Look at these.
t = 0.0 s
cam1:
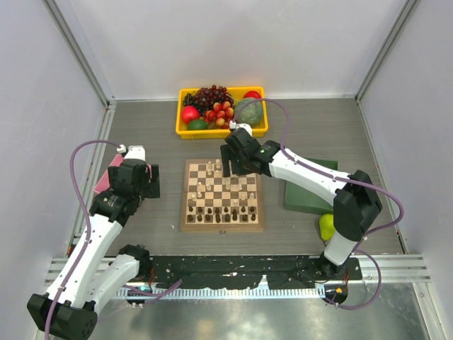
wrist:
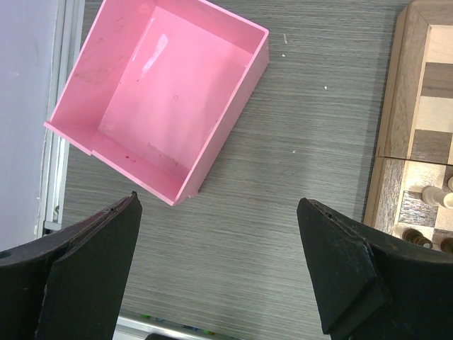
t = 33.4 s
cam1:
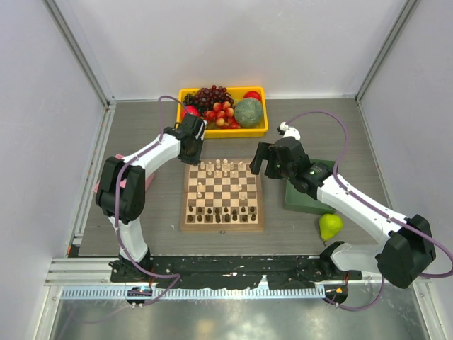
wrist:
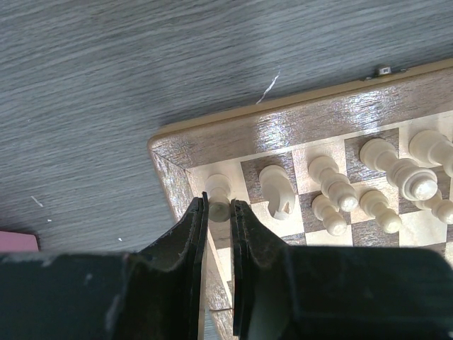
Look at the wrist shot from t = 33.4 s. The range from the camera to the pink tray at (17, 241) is 207 millimetres.
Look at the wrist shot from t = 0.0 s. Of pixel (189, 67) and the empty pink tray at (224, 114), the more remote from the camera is pixel (189, 67).
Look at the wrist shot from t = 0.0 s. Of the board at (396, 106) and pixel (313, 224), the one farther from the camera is the board at (396, 106).
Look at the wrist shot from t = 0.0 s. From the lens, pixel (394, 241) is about 88 millimetres away.
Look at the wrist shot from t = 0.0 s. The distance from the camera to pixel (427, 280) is 58 millimetres.
